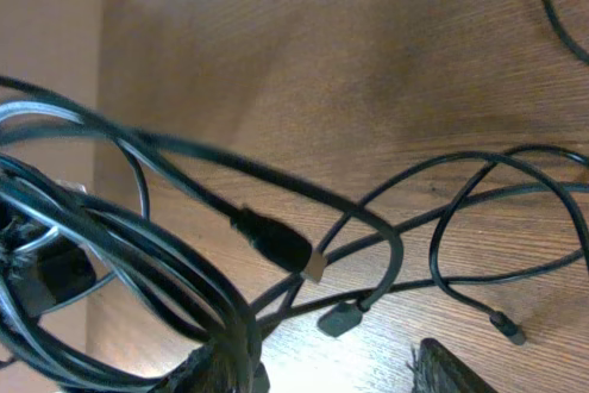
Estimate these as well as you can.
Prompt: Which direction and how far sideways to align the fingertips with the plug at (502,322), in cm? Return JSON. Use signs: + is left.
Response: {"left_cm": -9.2}

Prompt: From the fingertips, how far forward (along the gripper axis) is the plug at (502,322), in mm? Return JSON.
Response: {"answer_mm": 92}

